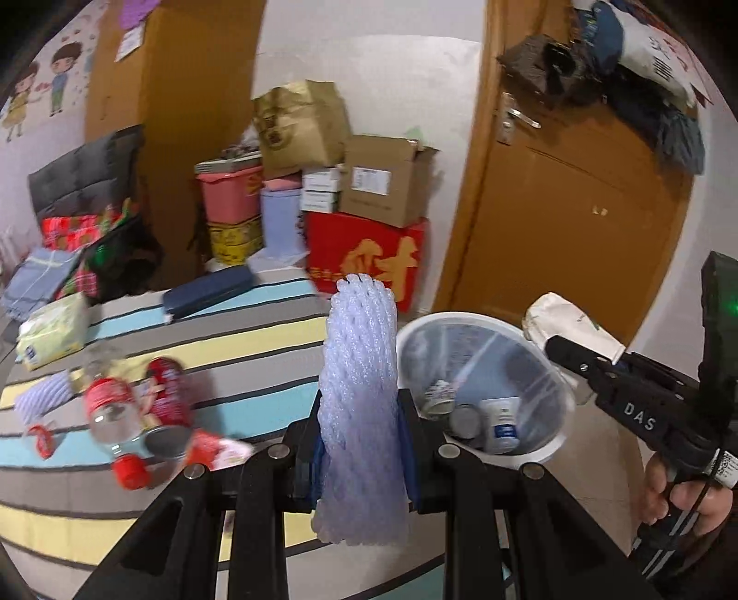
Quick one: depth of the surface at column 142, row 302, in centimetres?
33.4 centimetres, roughly.

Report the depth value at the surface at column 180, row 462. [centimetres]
The surface at column 180, row 462 sits about 17.8 centimetres away.

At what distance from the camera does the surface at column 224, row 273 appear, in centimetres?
I'd say 37.5 centimetres.

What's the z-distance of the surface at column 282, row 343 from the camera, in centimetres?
Approximately 31.2 centimetres.

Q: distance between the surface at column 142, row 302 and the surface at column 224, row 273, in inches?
Straight line: 5.7 inches.

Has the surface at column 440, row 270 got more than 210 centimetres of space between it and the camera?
No.

